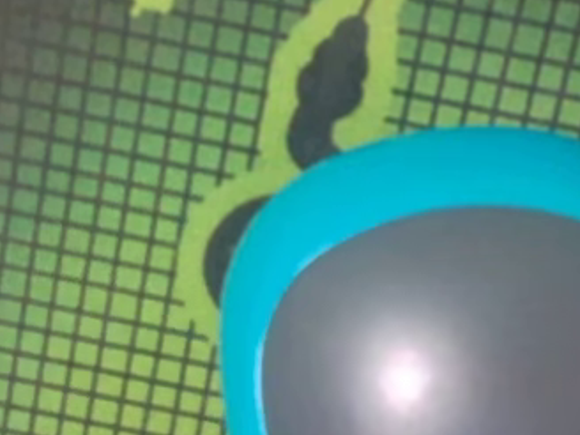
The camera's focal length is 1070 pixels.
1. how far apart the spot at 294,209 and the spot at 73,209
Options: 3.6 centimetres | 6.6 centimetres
3.6 centimetres
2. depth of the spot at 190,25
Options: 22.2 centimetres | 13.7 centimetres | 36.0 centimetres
13.7 centimetres
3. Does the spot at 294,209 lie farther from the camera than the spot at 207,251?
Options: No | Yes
No
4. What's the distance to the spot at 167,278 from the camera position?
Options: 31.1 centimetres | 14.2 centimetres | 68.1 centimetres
14.2 centimetres
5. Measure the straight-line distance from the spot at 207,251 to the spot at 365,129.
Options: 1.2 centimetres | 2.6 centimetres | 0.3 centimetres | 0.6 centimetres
2.6 centimetres
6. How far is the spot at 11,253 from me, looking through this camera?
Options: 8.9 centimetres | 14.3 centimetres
14.3 centimetres
